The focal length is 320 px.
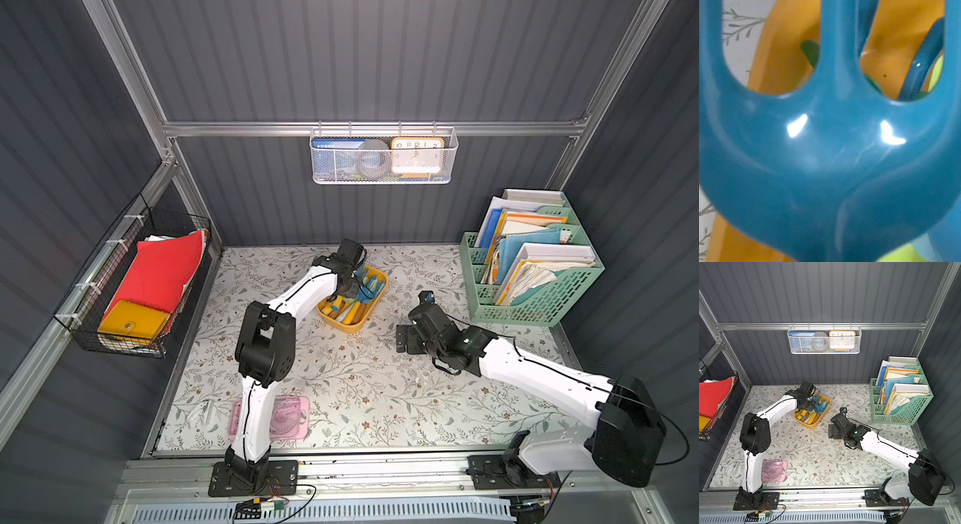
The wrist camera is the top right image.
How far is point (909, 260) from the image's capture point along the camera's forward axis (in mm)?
158

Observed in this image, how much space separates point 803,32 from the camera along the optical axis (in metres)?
0.145

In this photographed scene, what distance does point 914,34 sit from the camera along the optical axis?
173mm

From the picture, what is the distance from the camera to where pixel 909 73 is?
146mm

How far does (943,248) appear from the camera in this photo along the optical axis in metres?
0.123
